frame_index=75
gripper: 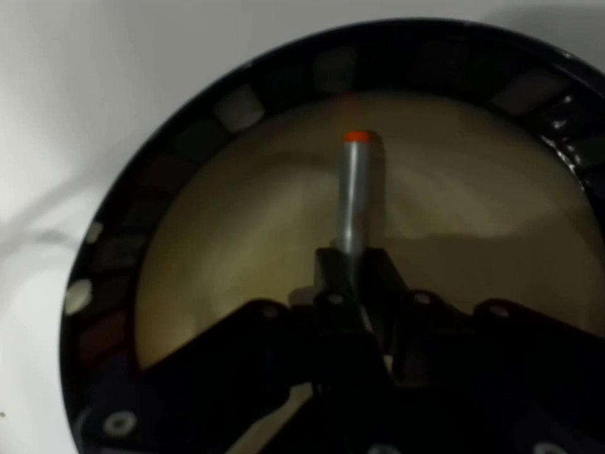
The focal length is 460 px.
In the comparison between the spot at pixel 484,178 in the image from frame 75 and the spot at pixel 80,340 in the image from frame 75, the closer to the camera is the spot at pixel 80,340 in the image from frame 75.
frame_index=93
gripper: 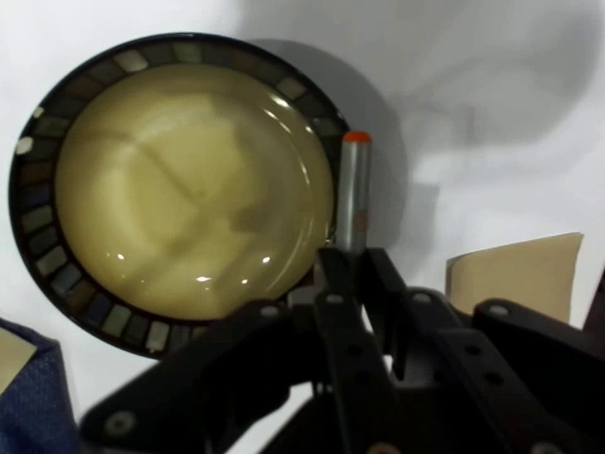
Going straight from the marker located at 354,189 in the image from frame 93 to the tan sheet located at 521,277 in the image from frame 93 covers 272 mm.
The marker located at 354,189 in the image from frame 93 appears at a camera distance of 161 mm.
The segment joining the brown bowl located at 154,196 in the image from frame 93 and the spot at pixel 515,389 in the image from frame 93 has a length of 253 mm.
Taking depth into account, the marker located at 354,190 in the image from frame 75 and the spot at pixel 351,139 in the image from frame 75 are 18 mm apart.
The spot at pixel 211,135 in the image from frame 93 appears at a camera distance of 284 mm.
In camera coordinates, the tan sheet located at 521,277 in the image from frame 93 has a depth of 379 mm.
